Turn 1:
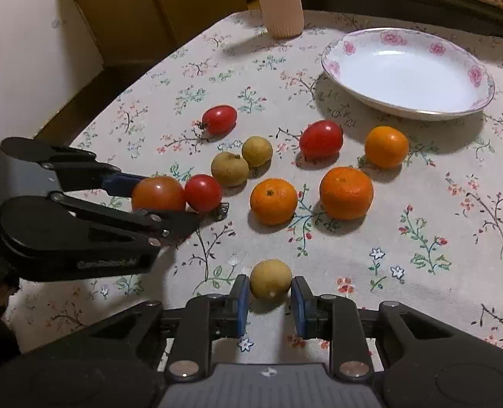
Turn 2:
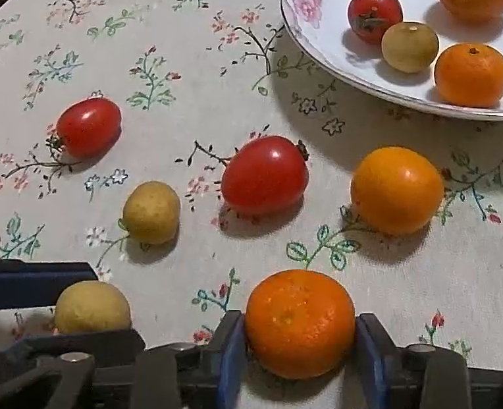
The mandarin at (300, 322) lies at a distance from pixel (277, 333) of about 0.7 centimetres.
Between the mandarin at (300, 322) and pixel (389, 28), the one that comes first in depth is the mandarin at (300, 322).
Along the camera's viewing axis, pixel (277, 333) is 13.4 centimetres out.
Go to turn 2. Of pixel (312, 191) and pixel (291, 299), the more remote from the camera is pixel (312, 191).
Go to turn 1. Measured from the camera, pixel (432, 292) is 14.8 centimetres away.
